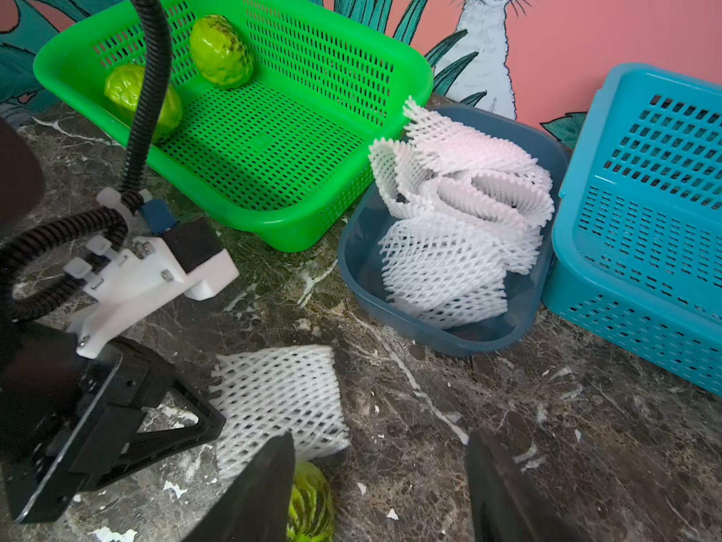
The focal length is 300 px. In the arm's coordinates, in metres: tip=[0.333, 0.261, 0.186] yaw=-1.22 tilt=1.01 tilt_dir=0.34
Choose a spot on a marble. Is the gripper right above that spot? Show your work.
Marble: at (655, 464)
Going straight down, the gripper lands at: (374, 468)
Error right in the image ≈ 0.228 m
Error up in the image ≈ 0.005 m
Image right, in the arm's axes = (cos(yaw), sin(yaw)) = (cos(-1.22), sin(-1.22)) = (0.344, -0.939)
Image up, in the arm's axes = (-sin(yaw), cos(yaw)) = (0.939, 0.344)
Move = error right × image right + error up × image up = 0.228 × (0.344, -0.939) + 0.005 × (0.939, 0.344) = (0.083, -0.212) m
Goal = tip + move = (0.333, 0.261) + (0.083, -0.212) = (0.416, 0.049) m
Distance to move = √(0.083² + (-0.212)²) = 0.228 m
Lined up (within 0.02 m)? 0.228 ≥ 0.02, so no
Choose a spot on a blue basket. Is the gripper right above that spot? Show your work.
Blue basket: at (682, 273)
Going straight down, the gripper lands at: (374, 468)
Error right in the image ≈ 0.321 m
Error up in the image ≈ 0.167 m
Image right, in the arm's axes = (cos(yaw), sin(yaw)) = (cos(-1.22), sin(-1.22)) = (0.344, -0.939)
Image up, in the arm's axes = (-sin(yaw), cos(yaw)) = (0.939, 0.344)
Move = error right × image right + error up × image up = 0.321 × (0.344, -0.939) + 0.167 × (0.939, 0.344) = (0.267, -0.244) m
Goal = tip + move = (0.333, 0.261) + (0.267, -0.244) = (0.600, 0.017) m
Distance to move = √(0.267² + (-0.244)²) = 0.362 m
Lined up (within 0.02 m)? 0.362 ≥ 0.02, so no
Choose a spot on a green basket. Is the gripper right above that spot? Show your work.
Green basket: at (264, 153)
Going straight down, the gripper lands at: (374, 468)
Error right in the image ≈ -0.143 m
Error up in the image ≈ 0.317 m
Image right, in the arm's axes = (cos(yaw), sin(yaw)) = (cos(-1.22), sin(-1.22)) = (0.344, -0.939)
Image up, in the arm's axes = (-sin(yaw), cos(yaw)) = (0.939, 0.344)
Move = error right × image right + error up × image up = -0.143 × (0.344, -0.939) + 0.317 × (0.939, 0.344) = (0.248, 0.243) m
Goal = tip + move = (0.333, 0.261) + (0.248, 0.243) = (0.581, 0.504) m
Distance to move = √(0.248² + 0.243²) = 0.347 m
Lined up (within 0.02 m)? 0.347 ≥ 0.02, so no
